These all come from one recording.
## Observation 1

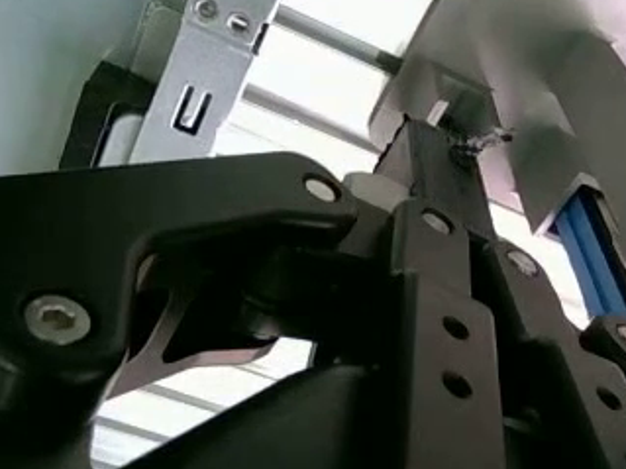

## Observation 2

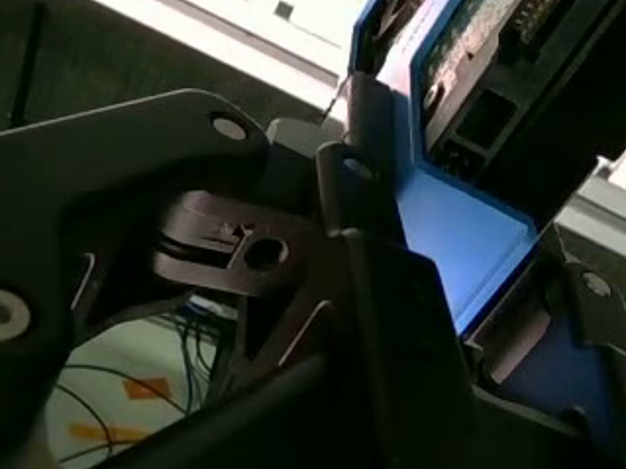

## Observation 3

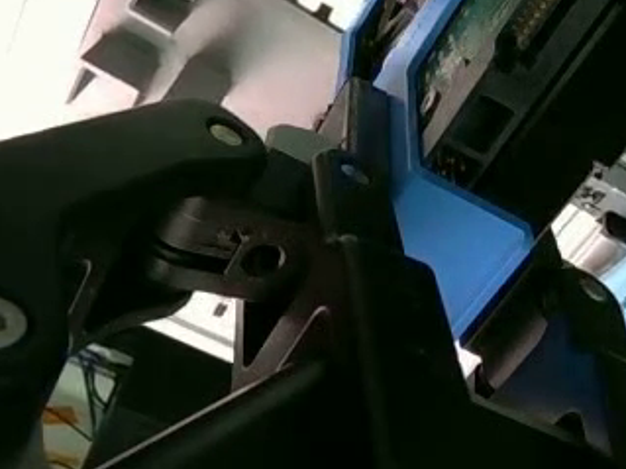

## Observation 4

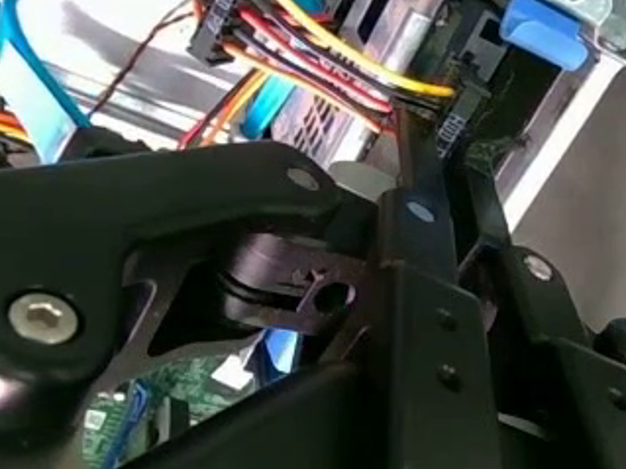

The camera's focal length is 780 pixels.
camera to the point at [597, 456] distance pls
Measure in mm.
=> Approx. 80 mm
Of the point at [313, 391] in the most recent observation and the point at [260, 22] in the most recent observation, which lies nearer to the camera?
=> The point at [313, 391] in the most recent observation
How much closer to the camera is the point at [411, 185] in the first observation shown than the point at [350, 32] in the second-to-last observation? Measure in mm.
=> 89 mm
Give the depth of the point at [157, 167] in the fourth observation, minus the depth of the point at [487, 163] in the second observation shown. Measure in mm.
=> -28 mm
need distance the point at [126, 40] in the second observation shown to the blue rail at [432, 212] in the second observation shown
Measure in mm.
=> Approx. 1231 mm
